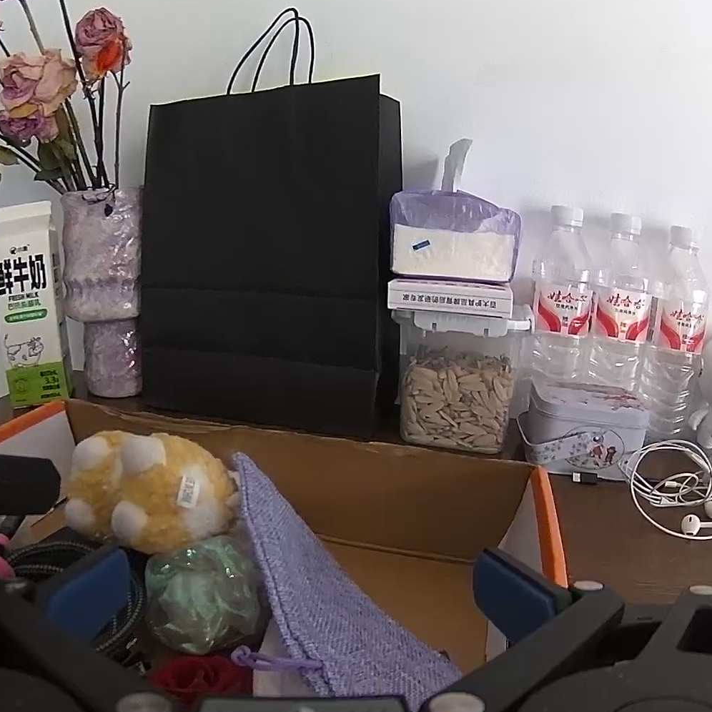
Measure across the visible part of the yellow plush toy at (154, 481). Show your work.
Actual span ≈ 5.2 cm
Opposite edges: (143, 551), (162, 433)
Apparent span = √((162 - 143)² + (551 - 433)²) = 120 px
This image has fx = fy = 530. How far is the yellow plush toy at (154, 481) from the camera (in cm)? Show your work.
Depth = focal length · actual span / apparent span = 530 · 5.2 / 120 = 23.0 cm
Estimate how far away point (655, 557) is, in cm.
29.5
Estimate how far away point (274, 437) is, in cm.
31.5
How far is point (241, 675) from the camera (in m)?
0.183
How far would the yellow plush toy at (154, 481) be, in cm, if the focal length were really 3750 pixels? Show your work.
Depth = focal length · actual span / apparent span = 3750 · 5.2 / 120 = 162.5 cm
